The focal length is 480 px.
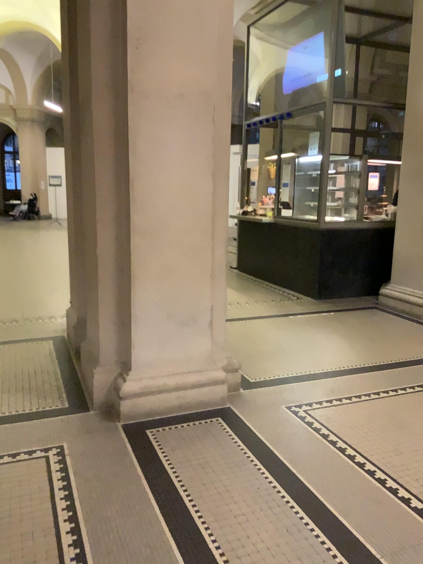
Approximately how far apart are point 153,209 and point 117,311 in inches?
27.5

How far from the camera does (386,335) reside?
4.74m

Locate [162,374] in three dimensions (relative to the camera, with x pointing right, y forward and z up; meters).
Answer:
(-0.31, 3.04, -0.58)

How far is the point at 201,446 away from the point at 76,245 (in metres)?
1.97

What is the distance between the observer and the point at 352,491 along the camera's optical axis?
228 cm

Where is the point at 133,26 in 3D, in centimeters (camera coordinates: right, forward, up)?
(-43, 262, 140)

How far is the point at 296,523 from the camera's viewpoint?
2.07 metres

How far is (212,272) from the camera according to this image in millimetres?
3243

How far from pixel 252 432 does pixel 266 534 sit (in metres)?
0.83

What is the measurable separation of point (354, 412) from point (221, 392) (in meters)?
0.86

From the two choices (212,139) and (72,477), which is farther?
(212,139)

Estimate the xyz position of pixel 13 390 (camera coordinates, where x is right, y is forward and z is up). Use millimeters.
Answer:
(-1367, 3326, -746)

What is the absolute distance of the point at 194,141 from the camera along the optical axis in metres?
2.91

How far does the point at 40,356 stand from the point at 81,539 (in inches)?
88.9

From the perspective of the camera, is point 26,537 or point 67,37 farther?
point 67,37

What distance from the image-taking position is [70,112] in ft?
12.6

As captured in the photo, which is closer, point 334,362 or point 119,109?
point 119,109

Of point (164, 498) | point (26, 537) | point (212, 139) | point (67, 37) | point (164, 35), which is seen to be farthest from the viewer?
point (67, 37)

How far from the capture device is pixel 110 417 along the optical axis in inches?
117

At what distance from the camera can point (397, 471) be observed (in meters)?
2.44

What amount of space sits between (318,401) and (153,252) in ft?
4.88

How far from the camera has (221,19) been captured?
9.67 feet

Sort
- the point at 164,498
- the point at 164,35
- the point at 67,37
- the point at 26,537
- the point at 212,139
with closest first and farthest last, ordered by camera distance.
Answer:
1. the point at 26,537
2. the point at 164,498
3. the point at 164,35
4. the point at 212,139
5. the point at 67,37
